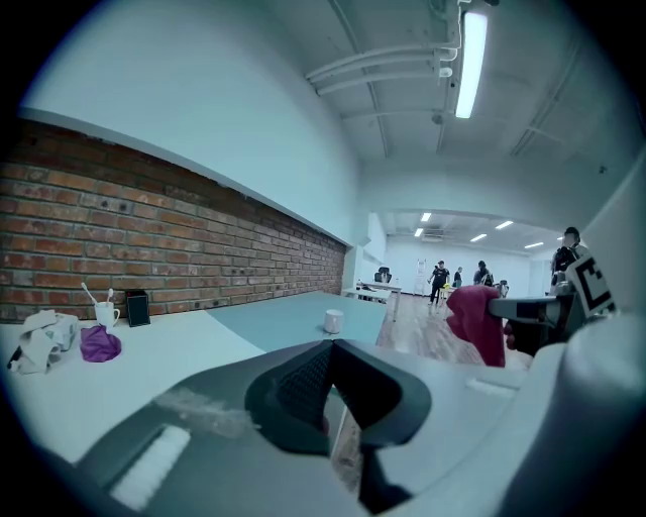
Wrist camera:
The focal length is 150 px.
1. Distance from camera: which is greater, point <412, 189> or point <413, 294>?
point <413, 294>
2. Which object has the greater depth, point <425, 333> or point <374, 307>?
point <425, 333>
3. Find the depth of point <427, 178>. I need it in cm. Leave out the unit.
196
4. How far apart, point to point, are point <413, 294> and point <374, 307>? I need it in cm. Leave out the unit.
517
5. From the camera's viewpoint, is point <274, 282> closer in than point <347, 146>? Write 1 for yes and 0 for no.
1
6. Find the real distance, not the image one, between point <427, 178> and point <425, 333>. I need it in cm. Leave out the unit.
263
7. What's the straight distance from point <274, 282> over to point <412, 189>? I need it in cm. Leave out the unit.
238
